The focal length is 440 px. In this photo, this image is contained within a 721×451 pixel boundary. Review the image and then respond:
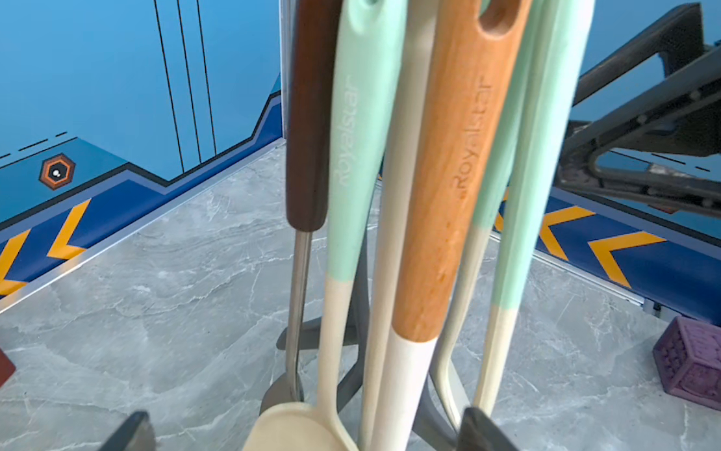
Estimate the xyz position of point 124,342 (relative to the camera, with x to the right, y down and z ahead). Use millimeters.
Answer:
(-272, 125, 482)

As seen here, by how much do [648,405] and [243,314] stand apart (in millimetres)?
444

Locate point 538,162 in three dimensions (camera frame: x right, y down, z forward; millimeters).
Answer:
(53, -19, 140)

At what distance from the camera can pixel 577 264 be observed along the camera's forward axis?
72.2 centimetres

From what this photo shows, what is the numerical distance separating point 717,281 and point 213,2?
30.85 inches

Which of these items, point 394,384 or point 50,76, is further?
point 50,76

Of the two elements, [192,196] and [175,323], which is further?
[192,196]

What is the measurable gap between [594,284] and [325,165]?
57.9cm

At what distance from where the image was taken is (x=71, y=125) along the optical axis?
0.521 m

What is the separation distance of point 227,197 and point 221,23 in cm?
26.5

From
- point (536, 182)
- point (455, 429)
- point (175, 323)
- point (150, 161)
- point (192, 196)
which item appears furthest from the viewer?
point (192, 196)

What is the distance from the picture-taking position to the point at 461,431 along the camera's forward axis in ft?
0.313

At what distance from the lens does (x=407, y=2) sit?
0.124m

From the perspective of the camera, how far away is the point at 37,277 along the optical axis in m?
0.561

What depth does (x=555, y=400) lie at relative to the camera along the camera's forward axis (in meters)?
0.497

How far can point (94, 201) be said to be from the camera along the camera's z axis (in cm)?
59.1

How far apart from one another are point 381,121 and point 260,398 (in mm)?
394

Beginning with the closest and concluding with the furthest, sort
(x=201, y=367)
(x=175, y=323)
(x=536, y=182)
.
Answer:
(x=536, y=182) → (x=201, y=367) → (x=175, y=323)

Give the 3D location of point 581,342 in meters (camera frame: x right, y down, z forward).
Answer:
(0.251, 0.124, 0.556)

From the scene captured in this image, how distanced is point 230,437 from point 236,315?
0.453ft

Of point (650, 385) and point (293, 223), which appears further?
point (650, 385)

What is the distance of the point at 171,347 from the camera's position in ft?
1.595

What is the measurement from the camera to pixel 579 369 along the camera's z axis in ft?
1.737
